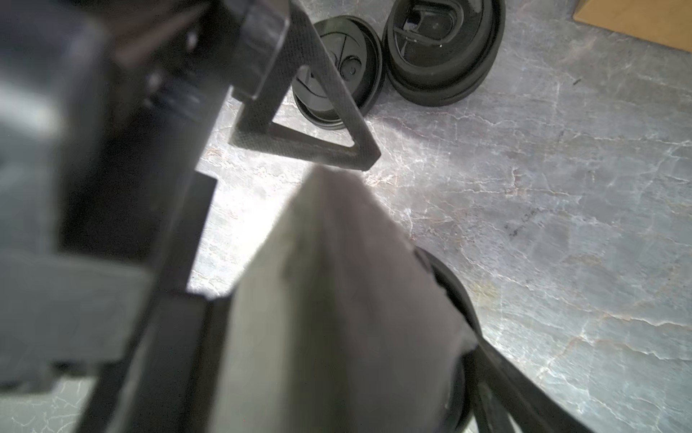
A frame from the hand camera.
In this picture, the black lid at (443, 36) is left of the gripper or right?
right
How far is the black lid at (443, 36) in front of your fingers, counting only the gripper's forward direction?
approximately 0.147 m
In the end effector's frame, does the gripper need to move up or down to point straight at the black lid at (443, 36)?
up
